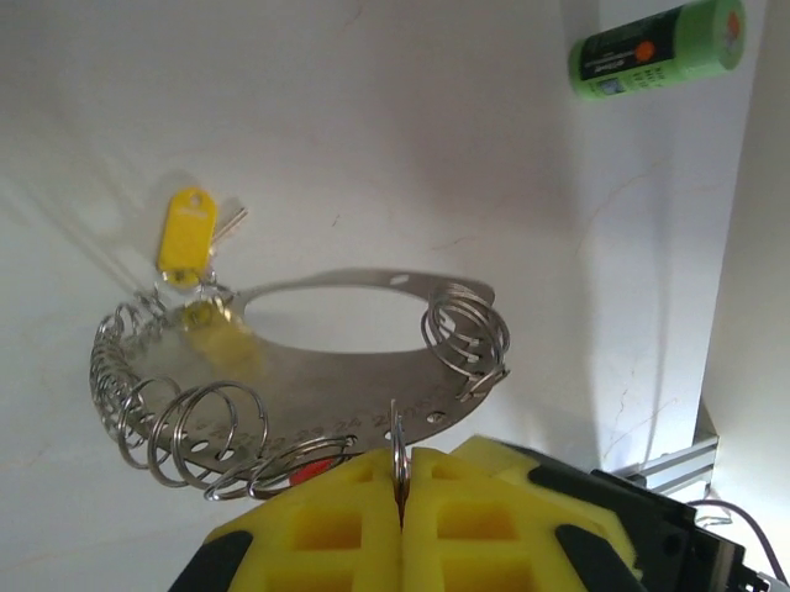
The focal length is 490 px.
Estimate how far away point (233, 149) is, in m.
0.249
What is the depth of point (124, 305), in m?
0.229
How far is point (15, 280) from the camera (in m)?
0.204
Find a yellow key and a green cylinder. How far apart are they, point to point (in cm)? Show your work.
Yellow key: pixel (185, 252), depth ≈ 24.0 cm
Green cylinder: pixel (693, 42), depth ≈ 31.6 cm
Difference in the image plane ≈ 33.3 cm
Depth difference = 31.6 − 24.0 = 7.6 cm
Distance = √(difference in the image plane² + depth difference²) = √(33.3² + 7.6²) = 34.2 cm
